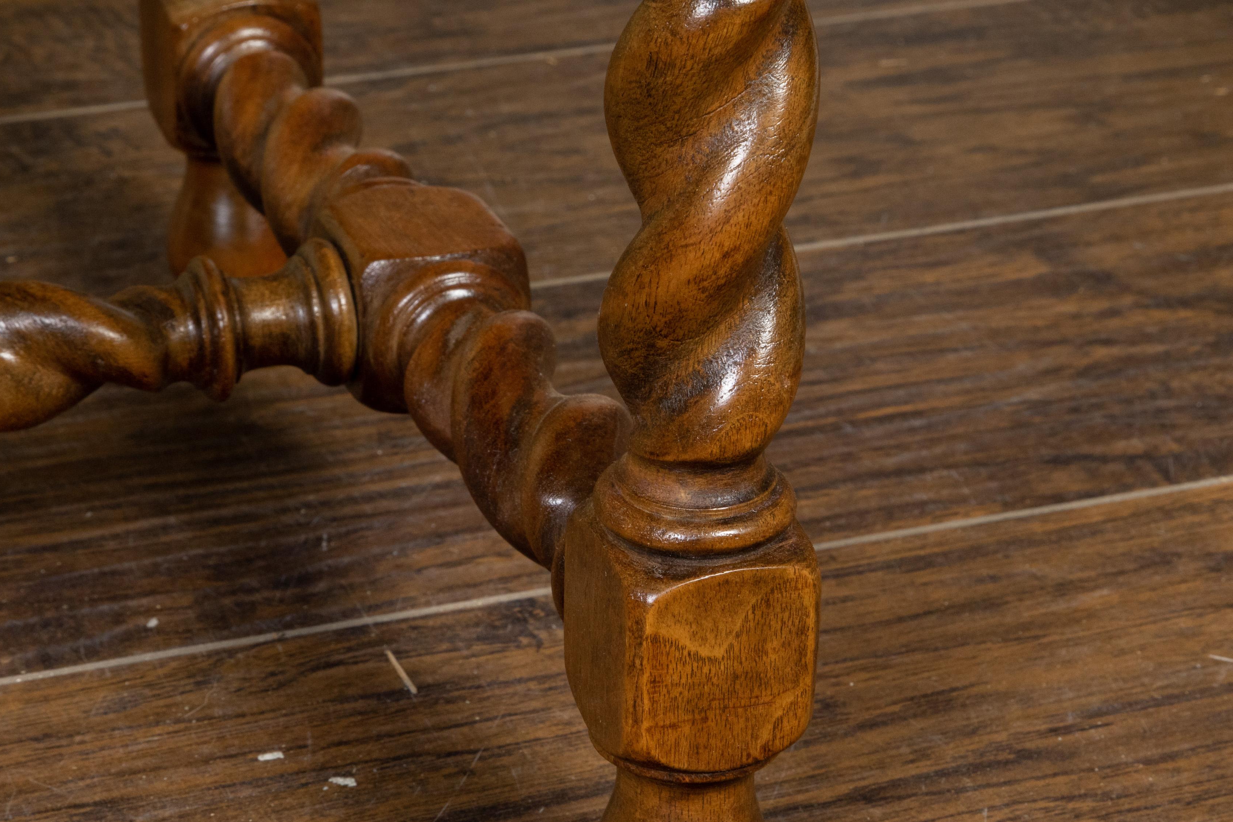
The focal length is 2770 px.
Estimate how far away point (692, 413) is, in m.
0.654
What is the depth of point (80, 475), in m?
0.934
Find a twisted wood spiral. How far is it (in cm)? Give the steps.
Location: (425, 311)
Endpoints: (214, 30), (578, 504)
Size in the image = sqrt((578 - 214)^2 + (504 - 30)^2) = 598 px
Real size: about 18.3 cm
Depth = focal length * real size / size in the image = 2770 * 18.3 / 598 = 84.8 cm
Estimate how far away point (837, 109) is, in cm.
123.2
